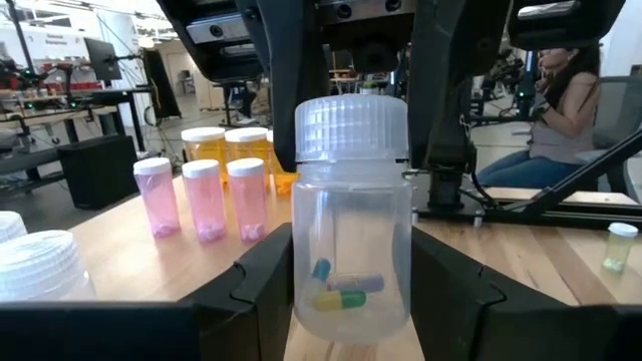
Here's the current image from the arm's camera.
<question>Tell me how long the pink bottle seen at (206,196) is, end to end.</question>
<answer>64 millimetres</answer>
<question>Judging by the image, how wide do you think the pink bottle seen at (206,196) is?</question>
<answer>26 millimetres</answer>
